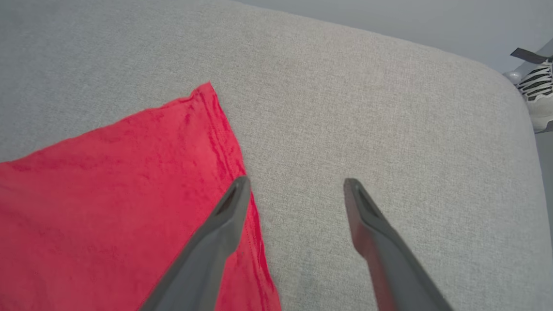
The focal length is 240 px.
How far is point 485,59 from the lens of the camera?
0.467 m

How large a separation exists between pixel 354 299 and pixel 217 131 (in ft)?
0.670

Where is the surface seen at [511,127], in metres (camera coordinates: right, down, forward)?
(0.301, -0.036, 0.283)

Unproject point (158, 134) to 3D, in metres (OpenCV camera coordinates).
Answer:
(-0.121, -0.021, 0.248)

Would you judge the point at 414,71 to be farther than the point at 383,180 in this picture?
Yes

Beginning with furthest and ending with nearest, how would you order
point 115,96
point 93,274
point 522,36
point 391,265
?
point 522,36 > point 115,96 > point 93,274 > point 391,265

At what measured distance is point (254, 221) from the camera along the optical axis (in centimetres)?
21.5

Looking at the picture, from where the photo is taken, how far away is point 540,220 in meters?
0.237

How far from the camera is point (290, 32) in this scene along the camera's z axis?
12.94 inches

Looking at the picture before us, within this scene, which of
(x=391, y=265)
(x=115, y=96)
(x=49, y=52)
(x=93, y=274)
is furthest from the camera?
(x=49, y=52)

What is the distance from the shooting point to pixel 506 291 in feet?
0.673

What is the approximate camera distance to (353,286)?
0.202 meters

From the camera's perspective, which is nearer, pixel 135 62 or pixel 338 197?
pixel 338 197

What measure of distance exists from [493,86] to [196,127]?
39.6 centimetres

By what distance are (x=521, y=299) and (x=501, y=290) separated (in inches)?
0.90

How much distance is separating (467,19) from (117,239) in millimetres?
625

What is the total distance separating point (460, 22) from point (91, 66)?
23.54 inches

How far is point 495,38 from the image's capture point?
42.4 centimetres

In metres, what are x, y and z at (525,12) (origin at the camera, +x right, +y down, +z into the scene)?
(0.424, -0.246, 0.367)

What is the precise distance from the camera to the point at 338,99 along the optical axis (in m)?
0.277

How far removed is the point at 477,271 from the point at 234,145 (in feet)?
0.880

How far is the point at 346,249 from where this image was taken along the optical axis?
21.2cm

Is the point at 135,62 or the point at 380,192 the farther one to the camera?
the point at 135,62
